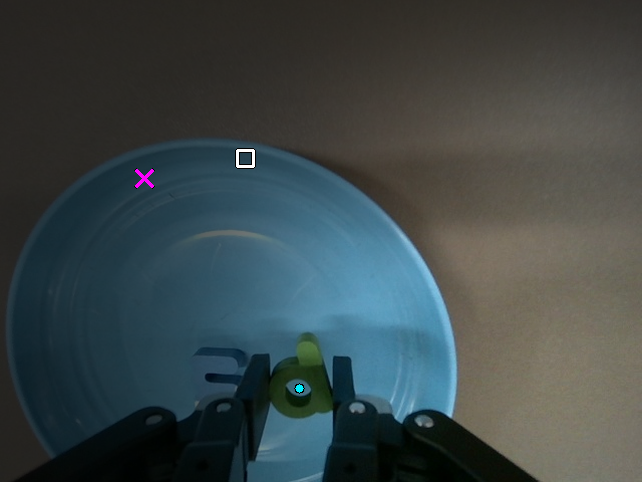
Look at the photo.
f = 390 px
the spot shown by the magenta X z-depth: 165 millimeters
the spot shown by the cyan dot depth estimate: 172 millimeters
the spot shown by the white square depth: 152 millimeters
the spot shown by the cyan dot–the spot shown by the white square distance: 101 millimeters
